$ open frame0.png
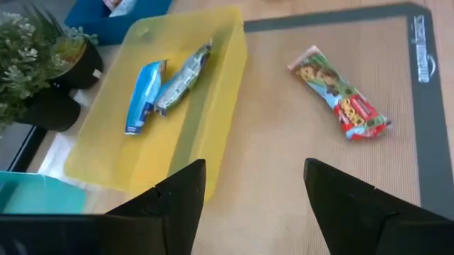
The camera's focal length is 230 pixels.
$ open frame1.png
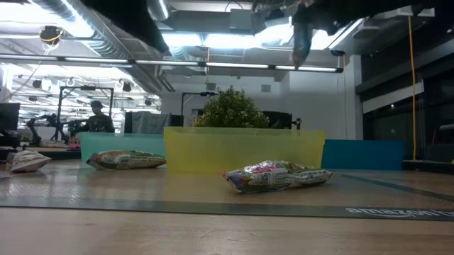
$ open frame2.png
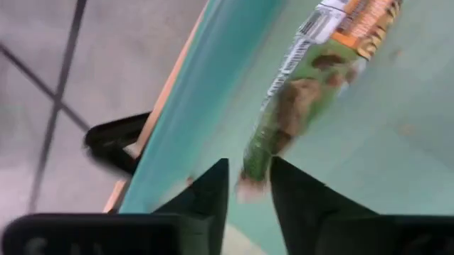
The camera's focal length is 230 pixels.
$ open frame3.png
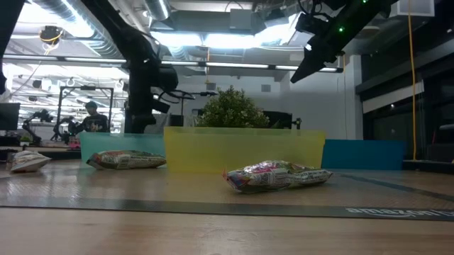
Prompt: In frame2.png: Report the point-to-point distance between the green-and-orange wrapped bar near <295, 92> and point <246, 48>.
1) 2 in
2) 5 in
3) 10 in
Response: 1

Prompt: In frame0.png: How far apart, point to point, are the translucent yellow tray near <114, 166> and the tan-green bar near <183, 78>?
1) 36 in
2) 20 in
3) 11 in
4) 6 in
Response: 4

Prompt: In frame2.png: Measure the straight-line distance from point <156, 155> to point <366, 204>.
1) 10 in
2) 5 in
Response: 2

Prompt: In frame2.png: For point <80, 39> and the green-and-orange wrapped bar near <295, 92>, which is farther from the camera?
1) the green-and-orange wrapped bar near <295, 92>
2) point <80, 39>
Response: 2

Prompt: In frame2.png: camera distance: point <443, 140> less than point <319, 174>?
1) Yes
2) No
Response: 1

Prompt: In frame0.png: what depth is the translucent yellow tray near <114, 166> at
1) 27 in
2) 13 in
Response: 2

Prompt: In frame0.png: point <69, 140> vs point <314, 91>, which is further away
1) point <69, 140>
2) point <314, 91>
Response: 1

